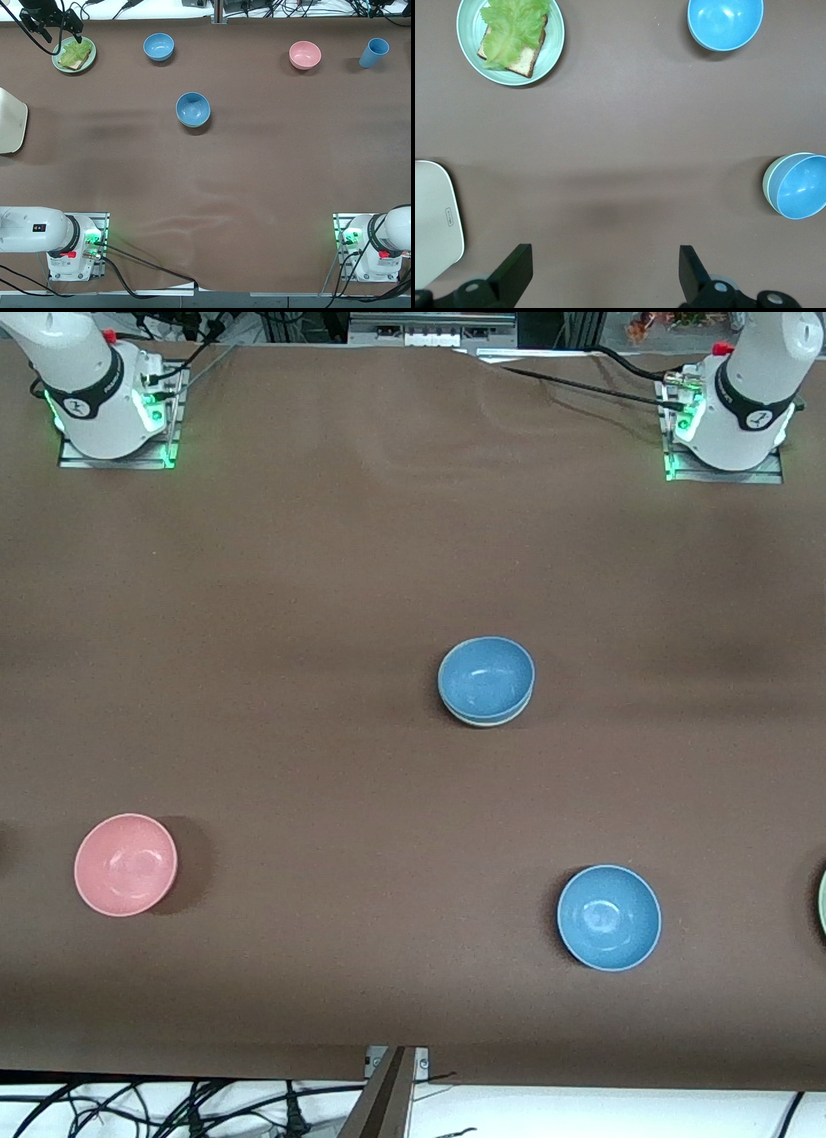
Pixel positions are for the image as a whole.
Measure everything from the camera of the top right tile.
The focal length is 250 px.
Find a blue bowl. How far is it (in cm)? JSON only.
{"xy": [802, 187], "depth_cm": 51.7}
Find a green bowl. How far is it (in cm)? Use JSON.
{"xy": [766, 184], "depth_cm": 49.8}
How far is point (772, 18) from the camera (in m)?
0.475
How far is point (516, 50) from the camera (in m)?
0.461
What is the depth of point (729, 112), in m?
0.505
